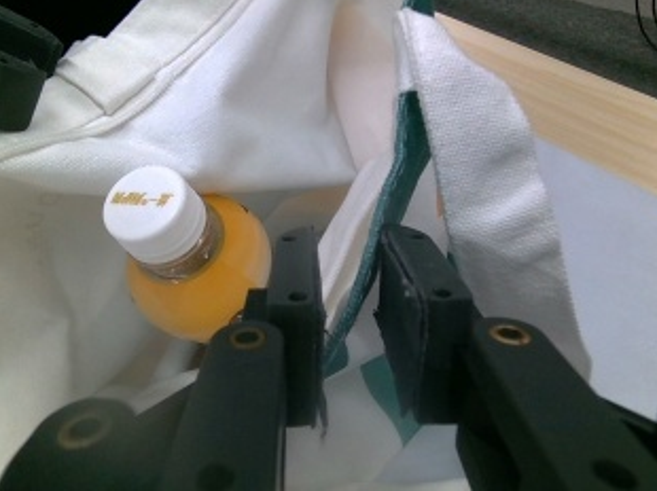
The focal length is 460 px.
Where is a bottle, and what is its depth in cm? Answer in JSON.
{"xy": [191, 238], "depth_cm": 15.4}
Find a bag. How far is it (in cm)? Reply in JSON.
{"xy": [289, 89], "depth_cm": 19.7}
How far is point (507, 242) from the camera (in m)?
0.090
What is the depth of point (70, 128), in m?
0.157
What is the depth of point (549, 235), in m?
0.091
